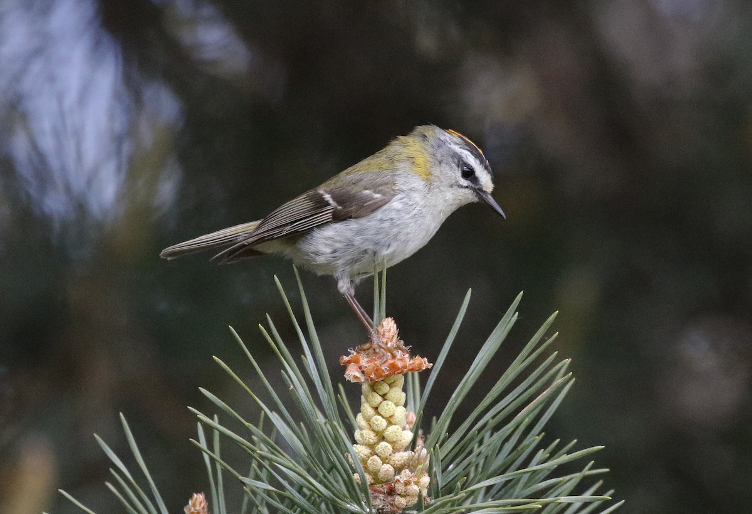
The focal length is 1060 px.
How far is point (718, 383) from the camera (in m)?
0.261
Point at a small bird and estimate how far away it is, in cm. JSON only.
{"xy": [365, 212], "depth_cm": 27.3}
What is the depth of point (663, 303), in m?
0.264
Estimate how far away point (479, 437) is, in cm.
17.3
